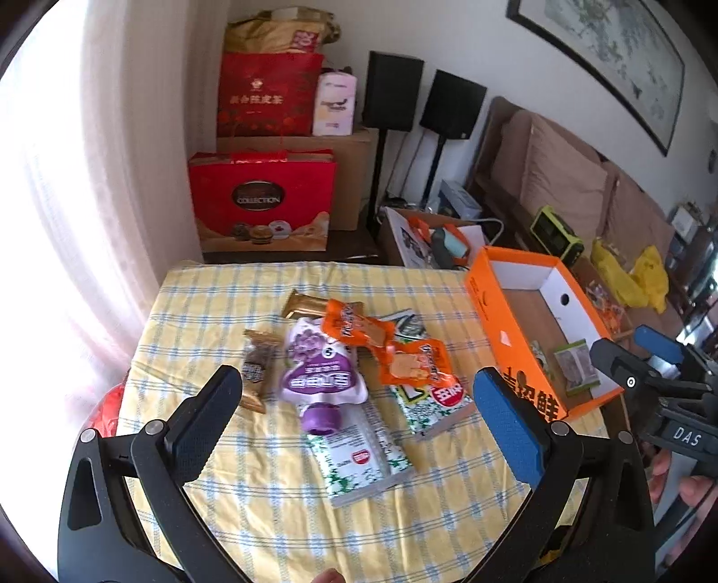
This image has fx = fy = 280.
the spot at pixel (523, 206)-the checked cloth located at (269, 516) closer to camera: the checked cloth located at (269, 516)
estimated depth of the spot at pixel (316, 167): 51.5 centimeters
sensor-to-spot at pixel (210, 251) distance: 60.3 centimeters
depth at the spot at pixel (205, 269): 33.9 centimeters
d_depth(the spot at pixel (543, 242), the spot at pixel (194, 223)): 14.6 centimeters
